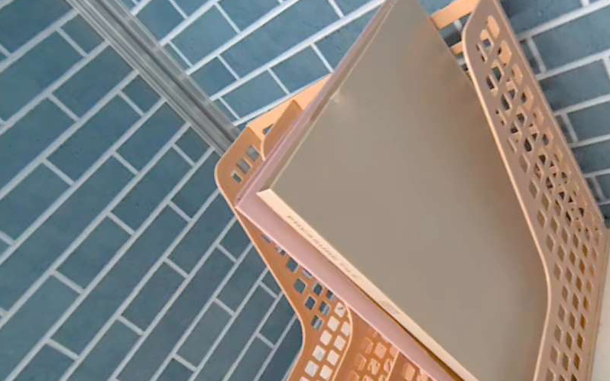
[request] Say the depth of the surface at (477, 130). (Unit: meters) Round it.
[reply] 0.45 meters
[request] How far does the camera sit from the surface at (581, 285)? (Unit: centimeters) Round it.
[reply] 44 centimeters
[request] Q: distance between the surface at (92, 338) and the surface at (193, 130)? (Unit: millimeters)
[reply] 294 millimeters
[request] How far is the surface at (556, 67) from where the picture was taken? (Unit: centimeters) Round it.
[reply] 48 centimeters
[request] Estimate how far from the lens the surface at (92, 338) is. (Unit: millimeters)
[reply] 721 millimeters
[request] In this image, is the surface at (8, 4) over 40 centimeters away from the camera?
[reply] yes
